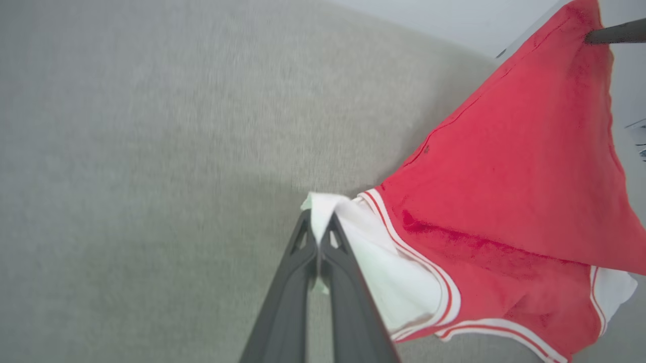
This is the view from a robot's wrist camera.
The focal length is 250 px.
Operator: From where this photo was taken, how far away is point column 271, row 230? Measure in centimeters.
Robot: 19.3
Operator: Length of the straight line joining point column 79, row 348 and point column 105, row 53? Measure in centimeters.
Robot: 22.5
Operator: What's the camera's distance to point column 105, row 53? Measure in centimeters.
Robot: 20.0
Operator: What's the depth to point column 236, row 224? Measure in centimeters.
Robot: 18.6
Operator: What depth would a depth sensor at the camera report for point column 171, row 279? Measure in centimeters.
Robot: 16.6
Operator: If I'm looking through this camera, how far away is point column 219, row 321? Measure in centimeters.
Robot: 16.8
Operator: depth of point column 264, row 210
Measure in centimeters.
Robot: 19.5
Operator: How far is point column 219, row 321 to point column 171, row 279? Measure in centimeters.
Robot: 4.4
